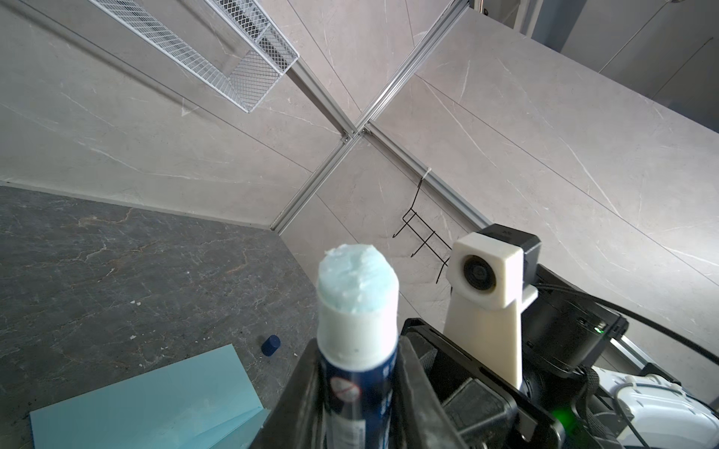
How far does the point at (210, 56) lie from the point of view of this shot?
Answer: About 17.7in.
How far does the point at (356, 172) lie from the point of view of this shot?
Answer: About 33.7in.
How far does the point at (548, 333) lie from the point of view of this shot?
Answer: About 7.3in.
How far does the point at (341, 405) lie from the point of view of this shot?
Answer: About 2.8in.
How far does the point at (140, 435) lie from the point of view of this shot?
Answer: About 10.6in.
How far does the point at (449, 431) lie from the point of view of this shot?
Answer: About 2.4in.
